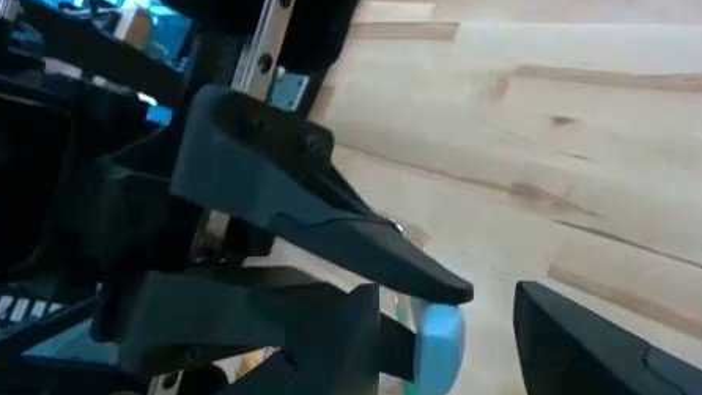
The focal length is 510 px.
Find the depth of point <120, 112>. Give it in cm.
15 cm.

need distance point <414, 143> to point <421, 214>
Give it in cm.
8 cm.

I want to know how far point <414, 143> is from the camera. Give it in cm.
54 cm.

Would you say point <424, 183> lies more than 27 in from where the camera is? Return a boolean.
False

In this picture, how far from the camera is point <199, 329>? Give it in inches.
5 in.

